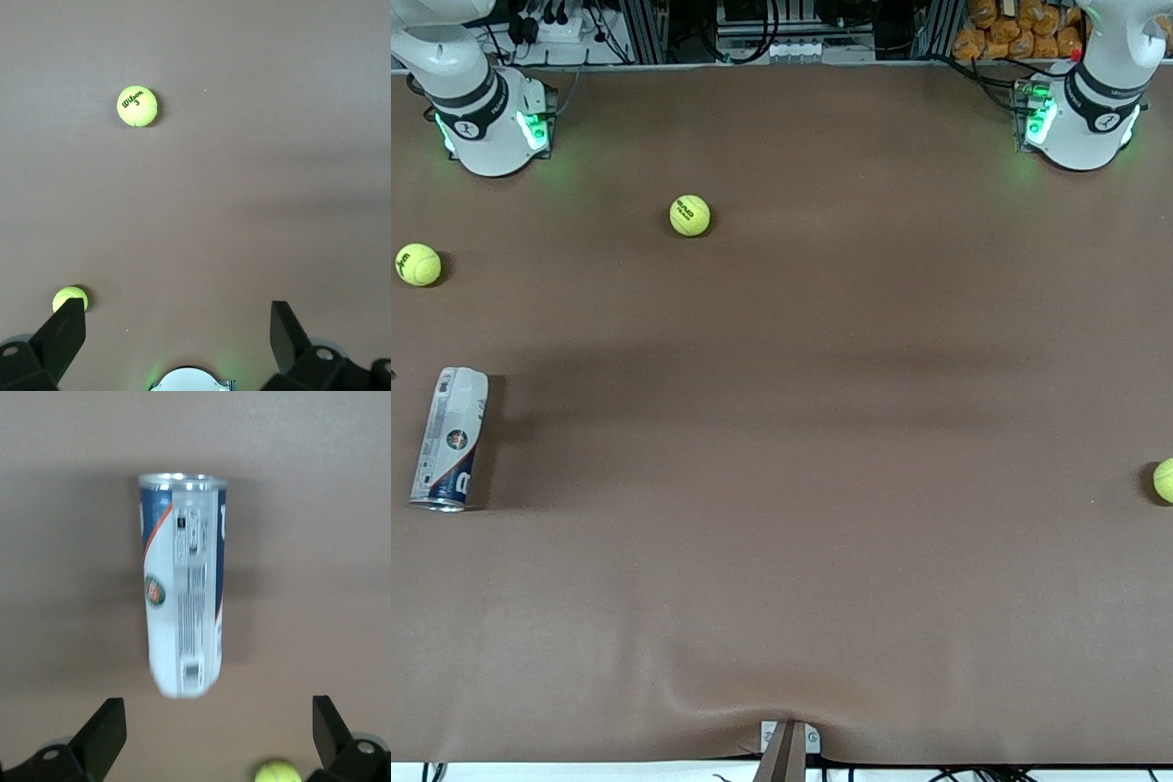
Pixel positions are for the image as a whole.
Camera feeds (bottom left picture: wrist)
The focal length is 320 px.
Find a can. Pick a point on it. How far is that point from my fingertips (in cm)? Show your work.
Where the fingertips would meet: pixel (219, 701), depth ≈ 16.4 cm
Can: pixel (184, 587), depth ≈ 26.6 cm
Ahead = object depth − fingertip depth = 26.6 − 16.4 = 10.2 cm
Right of the fingertips ≈ -3.6 cm
Down from the fingertips ≈ -5.8 cm
Total distance = √(ahead² + right² + down²) = √(10.2² + (-3.6)² + (-5.8)²) = 12.3 cm
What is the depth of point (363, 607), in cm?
35.9
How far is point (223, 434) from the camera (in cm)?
28.7
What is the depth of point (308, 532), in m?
0.324
